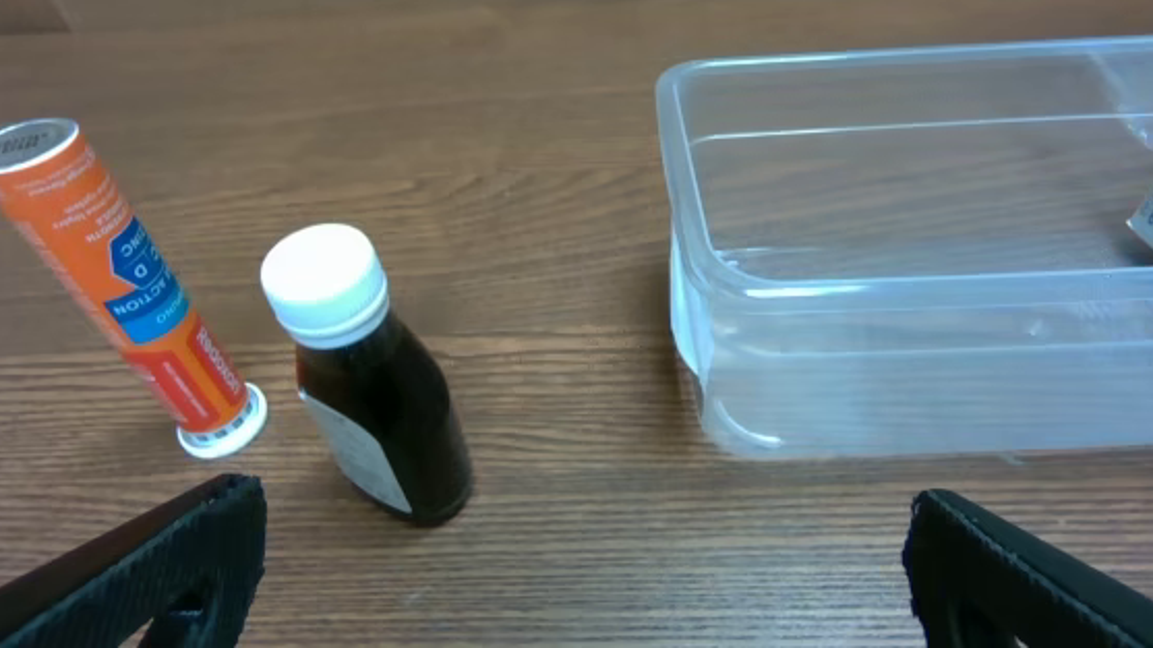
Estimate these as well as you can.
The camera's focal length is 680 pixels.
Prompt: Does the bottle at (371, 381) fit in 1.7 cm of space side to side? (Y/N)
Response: N

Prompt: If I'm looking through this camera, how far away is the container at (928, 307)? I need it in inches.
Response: Approx. 7.3 in

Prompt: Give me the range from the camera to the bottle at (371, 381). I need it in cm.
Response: Approx. 18.9 cm

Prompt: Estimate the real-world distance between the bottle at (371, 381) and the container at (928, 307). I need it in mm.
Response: Approx. 156 mm

